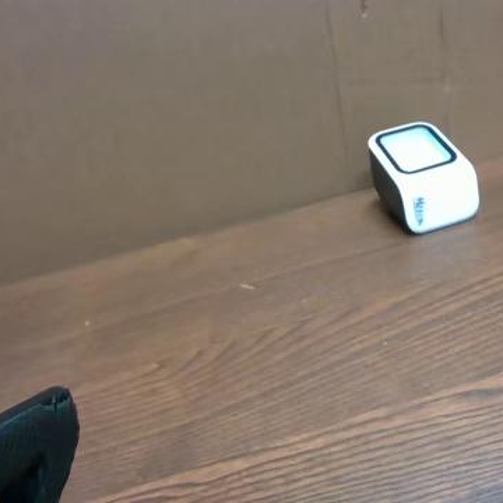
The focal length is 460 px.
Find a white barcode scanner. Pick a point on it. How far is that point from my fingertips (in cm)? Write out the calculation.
Where the fingertips would meet: pixel (306, 413), depth: about 9.5 cm
White barcode scanner: pixel (422, 172), depth: about 49.1 cm
Forward = object depth - fingertip depth = 49.1 - 9.5 = 39.6 cm
Right of the fingertips: about 12.1 cm
Down from the fingertips: about -12.1 cm
Total distance = sqrt(forward^2 + right^2 + down^2) = sqrt(39.6^2 + 12.1^2 + (-12.1)^2) = 43.1 cm
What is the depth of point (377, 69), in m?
0.584
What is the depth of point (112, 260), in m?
0.604
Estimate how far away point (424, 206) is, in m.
0.492
